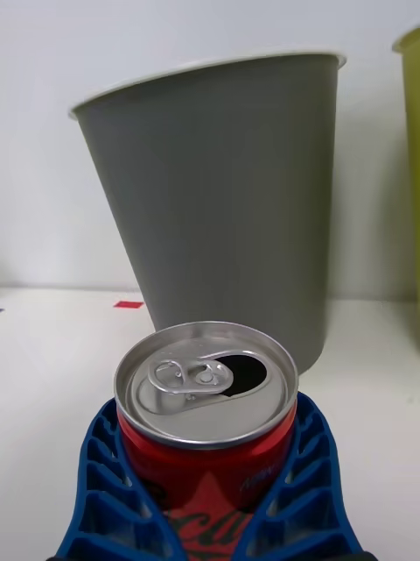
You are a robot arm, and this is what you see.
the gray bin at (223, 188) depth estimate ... 20 cm
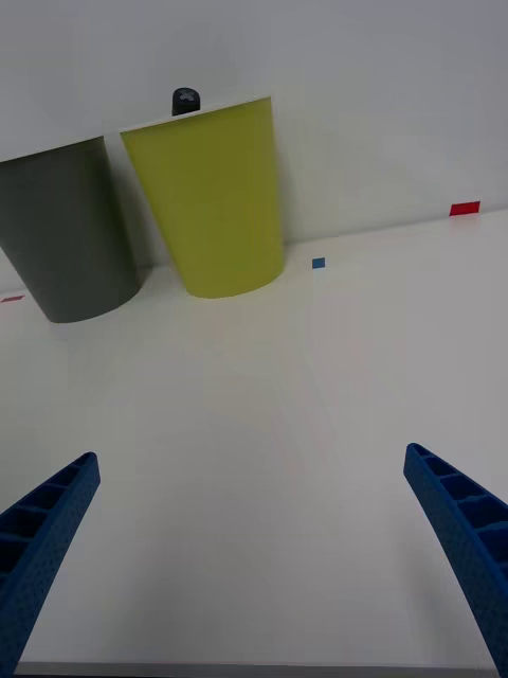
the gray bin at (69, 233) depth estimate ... 55 cm
